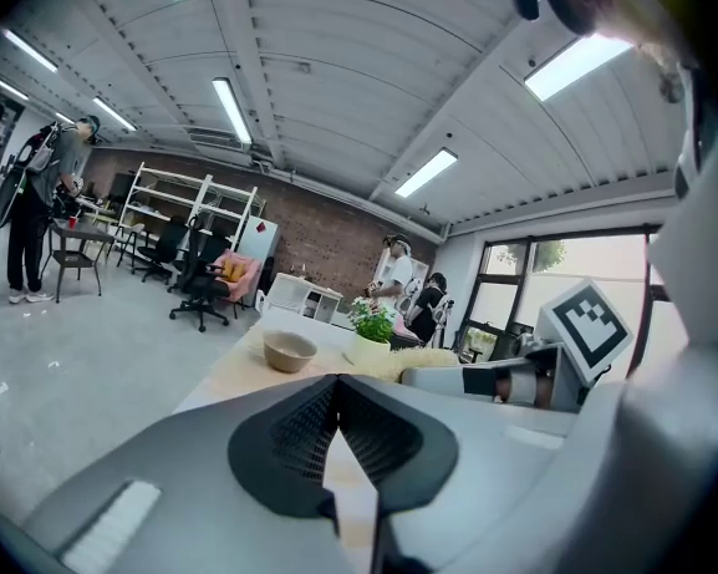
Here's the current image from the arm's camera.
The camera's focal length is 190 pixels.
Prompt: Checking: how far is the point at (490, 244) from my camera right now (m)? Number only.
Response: 3.21

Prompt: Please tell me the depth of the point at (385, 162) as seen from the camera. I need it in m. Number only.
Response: 2.59

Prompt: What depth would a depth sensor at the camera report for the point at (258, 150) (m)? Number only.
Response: 2.81

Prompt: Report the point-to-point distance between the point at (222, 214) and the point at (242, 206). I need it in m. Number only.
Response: 0.51

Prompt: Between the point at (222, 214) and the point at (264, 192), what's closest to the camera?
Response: point at (222, 214)

